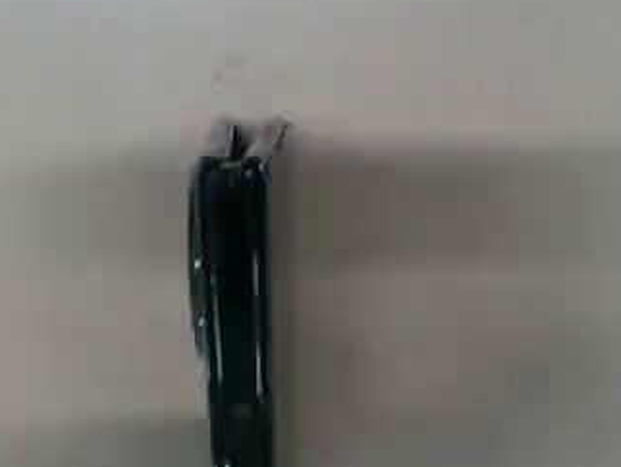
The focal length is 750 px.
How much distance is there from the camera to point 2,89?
0.195 m

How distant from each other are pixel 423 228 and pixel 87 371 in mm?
106

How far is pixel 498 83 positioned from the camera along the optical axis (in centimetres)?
19.8

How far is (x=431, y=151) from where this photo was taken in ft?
0.662

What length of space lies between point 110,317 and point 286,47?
0.090 metres

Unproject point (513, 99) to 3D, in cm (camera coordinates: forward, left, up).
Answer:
(19.9, -5.2, 3.4)

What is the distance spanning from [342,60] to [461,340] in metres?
0.086

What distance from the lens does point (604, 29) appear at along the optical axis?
19.5 cm

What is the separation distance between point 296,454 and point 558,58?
13.4 centimetres

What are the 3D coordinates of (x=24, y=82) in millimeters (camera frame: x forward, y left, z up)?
(194, 75, 39)

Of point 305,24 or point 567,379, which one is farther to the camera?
point 567,379

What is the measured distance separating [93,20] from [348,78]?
0.066 meters

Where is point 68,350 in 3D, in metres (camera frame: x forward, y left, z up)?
(0.214, 0.071, -0.034)

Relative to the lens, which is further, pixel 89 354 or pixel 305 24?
pixel 89 354

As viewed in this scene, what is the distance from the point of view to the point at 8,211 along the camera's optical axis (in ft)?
0.666

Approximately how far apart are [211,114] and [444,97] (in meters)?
0.061

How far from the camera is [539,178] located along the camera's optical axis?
20.4cm

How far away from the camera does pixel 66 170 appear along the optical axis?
201mm

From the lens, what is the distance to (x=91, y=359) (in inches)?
8.47

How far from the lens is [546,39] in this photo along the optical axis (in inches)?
7.68
